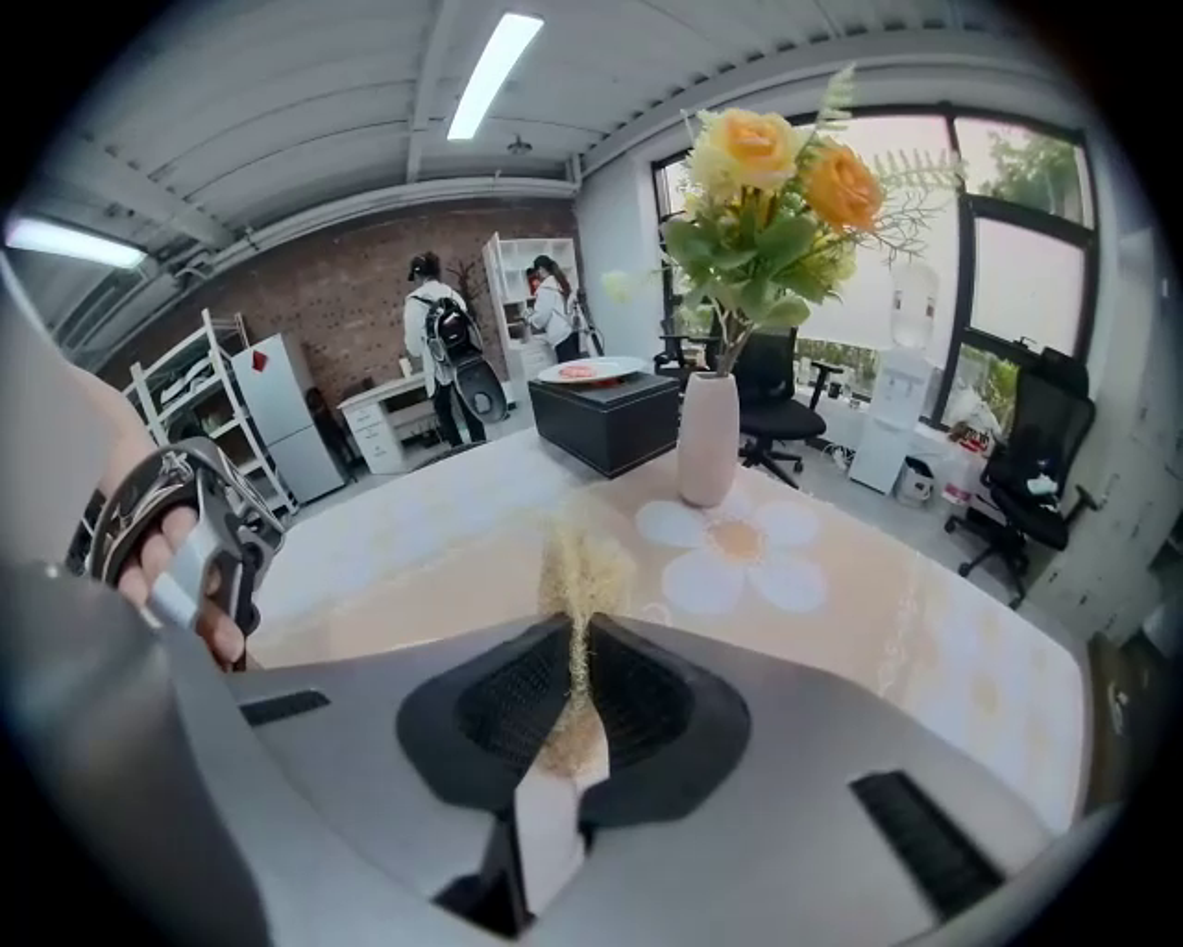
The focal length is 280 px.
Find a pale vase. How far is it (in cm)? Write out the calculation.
Position in the image: (707, 435)
Opposite edges: (679, 436), (738, 443)
Apparent size = sqrt((738 - 679)**2 + (443 - 436)**2) = 59 px
Physical size ~ 5.3 cm
Distance = focal length * physical size / apparent size = 280 * 5.3 / 59 = 25.2 cm
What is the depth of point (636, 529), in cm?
25.5
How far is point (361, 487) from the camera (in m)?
2.116
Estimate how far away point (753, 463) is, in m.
1.502
